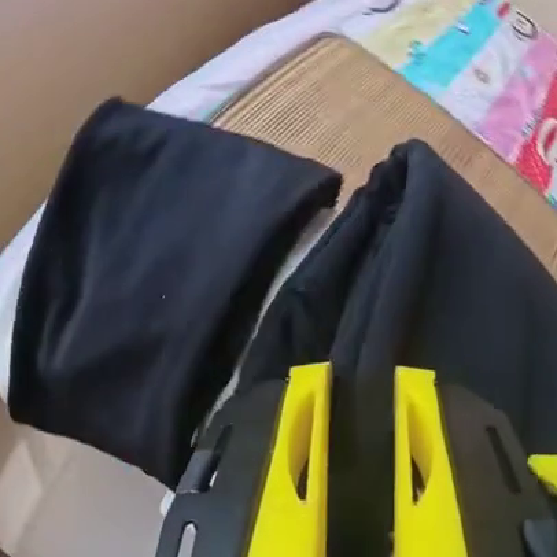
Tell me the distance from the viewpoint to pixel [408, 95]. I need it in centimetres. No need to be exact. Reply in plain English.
Measured from the camera, pixel [408, 95] is 82 centimetres away.
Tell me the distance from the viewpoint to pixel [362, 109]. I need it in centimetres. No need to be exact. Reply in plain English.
Measured from the camera, pixel [362, 109] is 78 centimetres away.
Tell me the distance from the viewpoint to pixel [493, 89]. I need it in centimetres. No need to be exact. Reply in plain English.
Measured from the camera, pixel [493, 89] is 90 centimetres away.
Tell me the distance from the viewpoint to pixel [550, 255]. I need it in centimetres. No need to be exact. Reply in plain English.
Measured from the camera, pixel [550, 255] is 76 centimetres away.
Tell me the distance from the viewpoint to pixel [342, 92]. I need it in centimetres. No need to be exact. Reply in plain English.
Measured from the camera, pixel [342, 92] is 78 centimetres away.
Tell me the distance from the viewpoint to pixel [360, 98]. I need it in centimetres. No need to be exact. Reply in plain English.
Measured from the camera, pixel [360, 98] is 79 centimetres away.
